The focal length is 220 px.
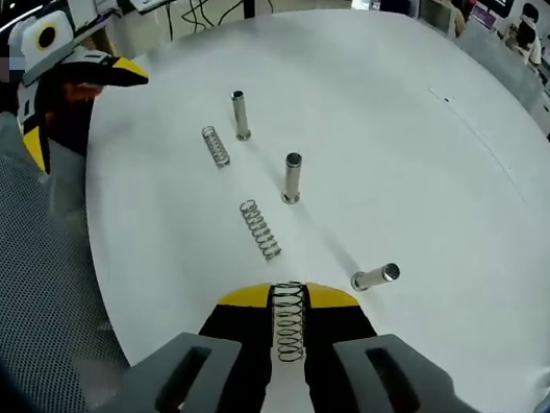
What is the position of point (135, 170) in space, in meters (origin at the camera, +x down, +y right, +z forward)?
(-0.039, -0.165, 0.222)

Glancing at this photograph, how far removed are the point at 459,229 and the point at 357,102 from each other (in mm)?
213

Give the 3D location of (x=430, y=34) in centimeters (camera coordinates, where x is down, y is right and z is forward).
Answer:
(-64.4, 60.1, 49.0)

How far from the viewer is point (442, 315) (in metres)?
0.149

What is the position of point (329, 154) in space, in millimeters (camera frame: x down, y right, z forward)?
(-55, 58, 227)

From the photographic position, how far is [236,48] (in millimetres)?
341

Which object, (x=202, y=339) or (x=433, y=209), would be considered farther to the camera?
(x=433, y=209)

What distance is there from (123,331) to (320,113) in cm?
32.9

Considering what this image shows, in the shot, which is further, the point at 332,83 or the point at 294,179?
the point at 332,83

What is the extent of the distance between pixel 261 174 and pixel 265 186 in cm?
1.3

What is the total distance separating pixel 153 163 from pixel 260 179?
13.0 cm

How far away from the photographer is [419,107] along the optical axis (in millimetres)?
269

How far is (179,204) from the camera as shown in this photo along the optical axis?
0.203 metres

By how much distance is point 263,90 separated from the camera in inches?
10.86

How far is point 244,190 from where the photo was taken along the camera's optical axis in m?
0.209

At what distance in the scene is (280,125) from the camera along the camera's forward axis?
0.245 meters

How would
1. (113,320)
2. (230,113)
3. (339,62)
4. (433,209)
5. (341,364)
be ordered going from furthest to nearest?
1. (339,62)
2. (230,113)
3. (433,209)
4. (113,320)
5. (341,364)

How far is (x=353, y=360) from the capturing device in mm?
49

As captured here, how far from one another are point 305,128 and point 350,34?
1.224 feet

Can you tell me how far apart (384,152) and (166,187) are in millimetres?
246

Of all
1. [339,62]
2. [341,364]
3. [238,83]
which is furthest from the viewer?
[339,62]

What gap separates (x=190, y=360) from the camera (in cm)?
5.2

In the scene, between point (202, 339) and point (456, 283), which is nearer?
point (202, 339)
